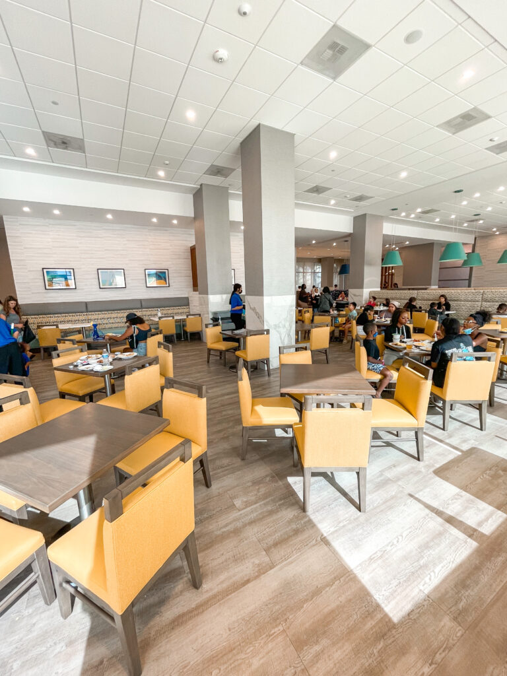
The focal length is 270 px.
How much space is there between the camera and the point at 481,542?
1650 mm

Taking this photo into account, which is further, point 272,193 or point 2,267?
point 2,267

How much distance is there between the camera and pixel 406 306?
288 inches

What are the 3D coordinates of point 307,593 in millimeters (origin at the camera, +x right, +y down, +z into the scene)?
(285, 1337, 1405)

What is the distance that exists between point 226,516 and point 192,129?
5.29 metres

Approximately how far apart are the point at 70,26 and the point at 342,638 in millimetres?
5065

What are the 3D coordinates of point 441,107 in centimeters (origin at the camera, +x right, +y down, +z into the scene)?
(278, -341, 399)

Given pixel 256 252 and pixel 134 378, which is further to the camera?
pixel 256 252

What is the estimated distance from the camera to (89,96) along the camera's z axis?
3.51m

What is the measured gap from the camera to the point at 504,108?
4.05 metres

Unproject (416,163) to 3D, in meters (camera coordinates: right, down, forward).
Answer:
(3.56, -3.81, 5.86)

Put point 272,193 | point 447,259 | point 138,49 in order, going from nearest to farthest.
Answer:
point 138,49
point 272,193
point 447,259

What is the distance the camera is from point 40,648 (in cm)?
121

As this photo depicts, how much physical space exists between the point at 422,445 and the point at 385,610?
1.40 meters

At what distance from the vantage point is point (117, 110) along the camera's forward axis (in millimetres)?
3803

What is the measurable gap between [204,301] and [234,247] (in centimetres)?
364

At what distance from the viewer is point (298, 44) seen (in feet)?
9.37

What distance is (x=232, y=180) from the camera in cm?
636

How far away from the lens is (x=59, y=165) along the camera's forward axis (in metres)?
5.40

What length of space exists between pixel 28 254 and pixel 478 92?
9915mm

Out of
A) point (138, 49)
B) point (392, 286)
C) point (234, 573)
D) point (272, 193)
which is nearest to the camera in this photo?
point (234, 573)

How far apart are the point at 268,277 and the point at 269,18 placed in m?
2.94

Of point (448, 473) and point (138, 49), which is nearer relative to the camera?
point (448, 473)
